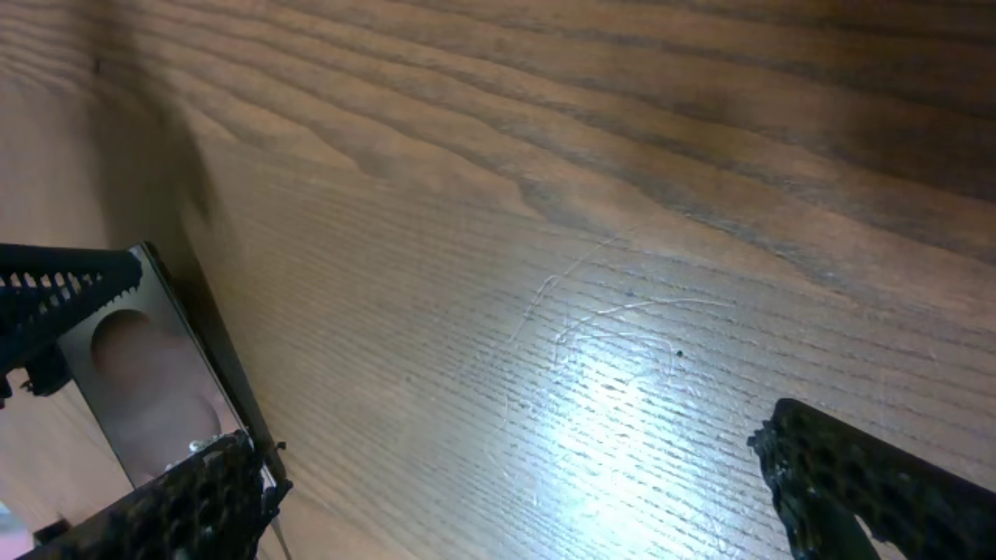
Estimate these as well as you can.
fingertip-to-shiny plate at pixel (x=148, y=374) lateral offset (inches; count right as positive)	-8.0
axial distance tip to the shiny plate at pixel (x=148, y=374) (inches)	6.7
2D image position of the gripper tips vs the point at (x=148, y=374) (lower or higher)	lower
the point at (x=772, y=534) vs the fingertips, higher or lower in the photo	lower
